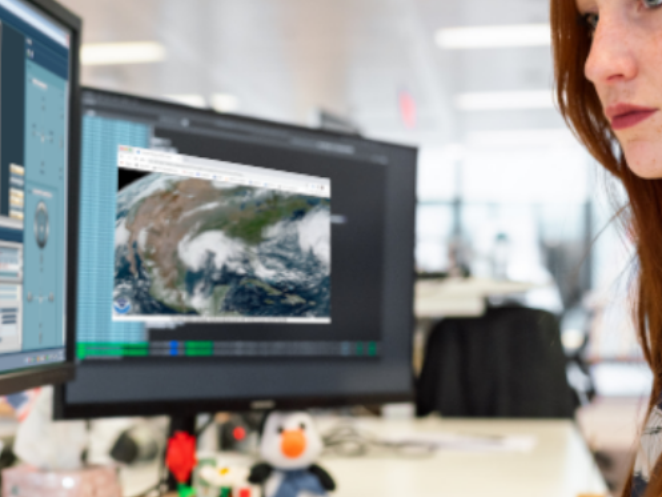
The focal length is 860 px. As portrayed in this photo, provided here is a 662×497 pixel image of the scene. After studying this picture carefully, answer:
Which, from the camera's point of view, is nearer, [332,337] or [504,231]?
[332,337]

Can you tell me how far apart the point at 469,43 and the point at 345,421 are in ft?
13.4

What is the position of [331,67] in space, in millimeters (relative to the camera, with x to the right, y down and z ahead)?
(3, -1321, 6298)

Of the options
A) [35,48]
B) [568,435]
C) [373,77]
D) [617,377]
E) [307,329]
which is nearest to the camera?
[35,48]

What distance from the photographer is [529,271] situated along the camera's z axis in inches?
407

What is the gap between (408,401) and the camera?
1.24 metres

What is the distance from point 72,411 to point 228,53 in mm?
5252

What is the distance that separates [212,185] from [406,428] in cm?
111

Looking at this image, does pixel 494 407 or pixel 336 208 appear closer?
pixel 336 208

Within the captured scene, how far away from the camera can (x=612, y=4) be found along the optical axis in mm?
691

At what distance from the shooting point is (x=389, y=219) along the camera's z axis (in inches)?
48.1

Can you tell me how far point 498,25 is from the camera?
5.21 meters

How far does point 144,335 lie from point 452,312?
116 cm

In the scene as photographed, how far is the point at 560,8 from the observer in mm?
863

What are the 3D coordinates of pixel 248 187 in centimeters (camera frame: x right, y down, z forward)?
(-10, -7, 105)

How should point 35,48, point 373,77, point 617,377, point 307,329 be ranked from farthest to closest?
point 617,377, point 373,77, point 307,329, point 35,48

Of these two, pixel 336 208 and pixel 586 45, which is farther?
pixel 336 208

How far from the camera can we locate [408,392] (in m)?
1.23

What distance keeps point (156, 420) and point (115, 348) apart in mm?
648

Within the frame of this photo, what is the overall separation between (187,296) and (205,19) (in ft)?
14.6

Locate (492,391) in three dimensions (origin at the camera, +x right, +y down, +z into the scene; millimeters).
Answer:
(403, 357, 2124)

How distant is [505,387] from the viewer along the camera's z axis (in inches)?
83.2

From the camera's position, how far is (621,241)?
3.23 ft
